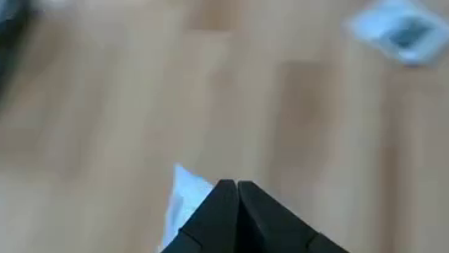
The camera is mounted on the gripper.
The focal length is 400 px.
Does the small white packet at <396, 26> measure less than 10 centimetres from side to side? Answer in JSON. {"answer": true}
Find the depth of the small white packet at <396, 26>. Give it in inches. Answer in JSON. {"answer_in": 12}
